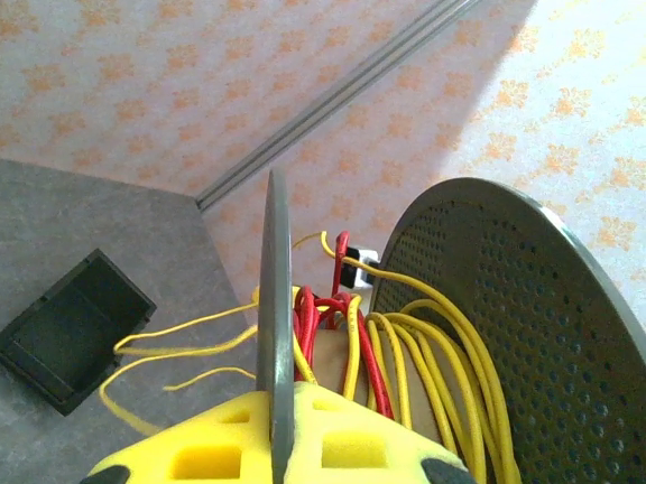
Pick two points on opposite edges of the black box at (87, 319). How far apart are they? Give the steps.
Physical size ≈ 18.2 cm
Edges: (25, 382), (128, 279)
Apparent size = √((128 − 25)² + (382 − 279)²) = 146 px
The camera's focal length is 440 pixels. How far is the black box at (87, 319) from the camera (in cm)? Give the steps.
Distance from the camera = focal length × physical size ÷ apparent size = 440 × 18.2 ÷ 146 = 54.8 cm
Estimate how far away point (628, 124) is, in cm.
67.9
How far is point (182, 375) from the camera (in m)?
0.721
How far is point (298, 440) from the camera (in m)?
0.068
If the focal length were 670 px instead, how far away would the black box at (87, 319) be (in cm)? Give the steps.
Distance from the camera = focal length × physical size ÷ apparent size = 670 × 18.2 ÷ 146 = 83.5 cm
